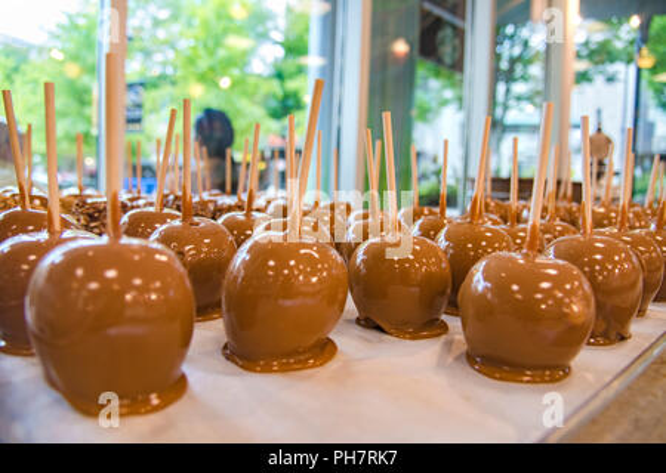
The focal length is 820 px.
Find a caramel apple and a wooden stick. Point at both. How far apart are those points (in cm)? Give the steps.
Caramel apple: at (113, 305), depth ~ 39.3 cm
Wooden stick: at (114, 141), depth ~ 39.5 cm
Difference across the image ~ 7.9 cm
Depth difference = 39.5 - 39.3 = 0.2 cm
Distance = sqrt(difference across the image**2 + depth difference**2) = sqrt(7.9**2 + 0.2**2) = 7.9 cm
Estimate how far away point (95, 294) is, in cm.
39.2
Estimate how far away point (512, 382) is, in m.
0.469
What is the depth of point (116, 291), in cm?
39.4
